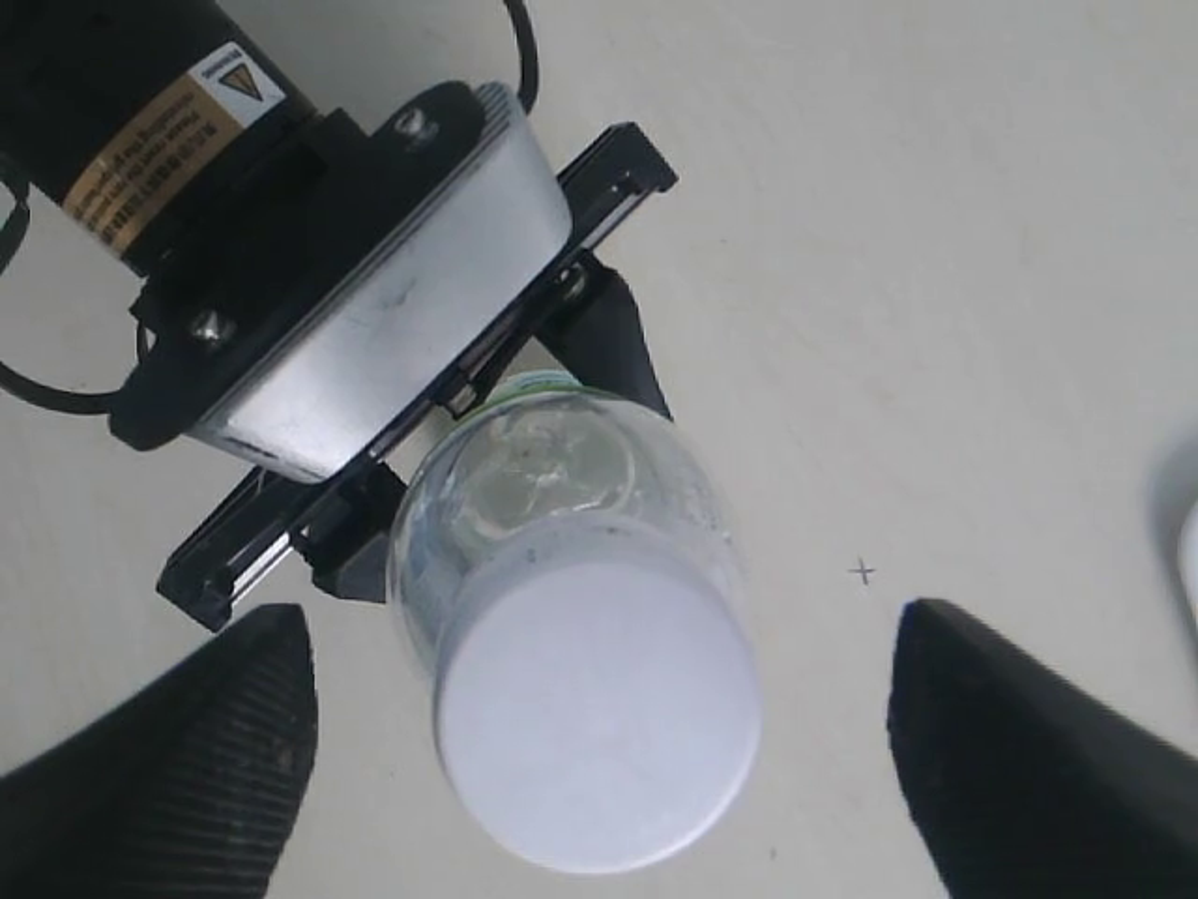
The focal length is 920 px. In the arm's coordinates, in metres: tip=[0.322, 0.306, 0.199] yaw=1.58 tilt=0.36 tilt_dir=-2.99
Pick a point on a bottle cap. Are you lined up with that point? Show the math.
Bottle cap: at (596, 720)
Going straight down, the gripper lands at: (609, 674)
Gap right in the picture: about -0.002 m
Gap up in the picture: about -0.004 m
Picture right, in the arm's axes = (cos(yaw), sin(yaw)) = (cos(1.58), sin(1.58)) = (-0.009, 1.000)
Picture up, in the arm's axes = (-sin(yaw), cos(yaw)) = (-1.000, -0.009)
Move = gap right * picture right + gap up * picture up = -0.002 * (-0.009, 1.000) + (-0.004) * (-1.000, -0.009) = (0.004, -0.002) m
New position = tip + move = (0.322, 0.306) + (0.004, -0.002) = (0.326, 0.304) m
Distance to move = sqrt(0.004^2 + (-0.002)^2) = 0.004 m
Lined up (within 0.02 m)? 0.004 < 0.02, so yes
